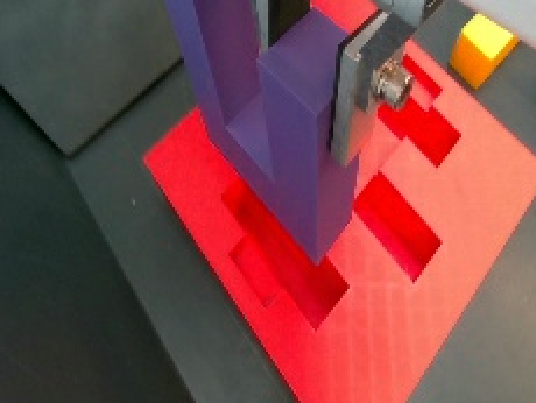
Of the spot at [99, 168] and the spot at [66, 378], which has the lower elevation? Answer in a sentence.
The one that's lower is the spot at [99, 168].
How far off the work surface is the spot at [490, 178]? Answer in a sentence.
The spot at [490, 178] is 53mm above the work surface.
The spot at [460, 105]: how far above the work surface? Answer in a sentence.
Measured up from the work surface, the spot at [460, 105] is at 54mm.
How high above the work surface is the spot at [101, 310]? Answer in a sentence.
Measured up from the work surface, the spot at [101, 310] is at 45mm.
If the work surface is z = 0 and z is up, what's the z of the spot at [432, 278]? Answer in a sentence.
Measured up from the work surface, the spot at [432, 278] is at 53mm.
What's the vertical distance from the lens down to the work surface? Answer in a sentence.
The camera is 305mm above the work surface.
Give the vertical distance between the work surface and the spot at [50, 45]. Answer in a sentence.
Measured up from the work surface, the spot at [50, 45] is at 58mm.
